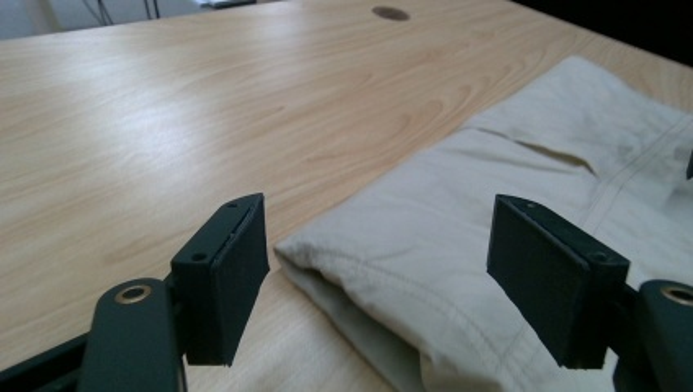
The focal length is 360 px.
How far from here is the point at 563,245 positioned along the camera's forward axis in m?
0.070

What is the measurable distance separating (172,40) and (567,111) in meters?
0.339

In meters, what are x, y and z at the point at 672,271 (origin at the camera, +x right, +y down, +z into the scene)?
(0.169, 0.039, 0.183)

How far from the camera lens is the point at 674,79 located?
413 mm

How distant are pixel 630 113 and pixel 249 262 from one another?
340 mm

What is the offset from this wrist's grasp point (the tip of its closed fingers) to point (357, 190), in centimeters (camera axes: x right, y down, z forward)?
(-0.3, -1.1, 9.4)

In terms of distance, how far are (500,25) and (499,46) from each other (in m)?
0.082

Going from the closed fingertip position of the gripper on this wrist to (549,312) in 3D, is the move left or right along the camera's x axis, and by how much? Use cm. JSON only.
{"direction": "right", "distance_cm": 3.3}

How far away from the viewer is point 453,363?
9.6cm

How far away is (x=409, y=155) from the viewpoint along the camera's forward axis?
0.238m

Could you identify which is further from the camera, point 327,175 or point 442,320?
point 327,175

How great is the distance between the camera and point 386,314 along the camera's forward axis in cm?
11.5

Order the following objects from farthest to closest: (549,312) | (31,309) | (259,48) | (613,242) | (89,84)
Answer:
(259,48) > (89,84) > (613,242) > (31,309) > (549,312)

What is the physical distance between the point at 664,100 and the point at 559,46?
0.133 meters

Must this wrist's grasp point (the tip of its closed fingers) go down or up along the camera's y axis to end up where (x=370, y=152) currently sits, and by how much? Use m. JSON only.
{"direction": "up", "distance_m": 0.036}

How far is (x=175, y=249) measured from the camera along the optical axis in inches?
6.43

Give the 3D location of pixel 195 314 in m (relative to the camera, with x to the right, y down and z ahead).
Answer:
(-0.029, 0.023, 0.069)

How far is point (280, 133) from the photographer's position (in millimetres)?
236

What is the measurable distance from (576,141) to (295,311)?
0.768ft

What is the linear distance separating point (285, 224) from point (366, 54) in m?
0.228

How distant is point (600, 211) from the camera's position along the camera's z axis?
0.680 feet

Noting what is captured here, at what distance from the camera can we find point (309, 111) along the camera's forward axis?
10.18 inches

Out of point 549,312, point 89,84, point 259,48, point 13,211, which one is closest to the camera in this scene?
point 549,312

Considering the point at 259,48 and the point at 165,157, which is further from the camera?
the point at 259,48

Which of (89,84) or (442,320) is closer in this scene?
(442,320)

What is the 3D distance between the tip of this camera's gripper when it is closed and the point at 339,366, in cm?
6.4

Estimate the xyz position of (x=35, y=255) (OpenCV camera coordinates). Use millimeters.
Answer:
(-134, 26, 151)
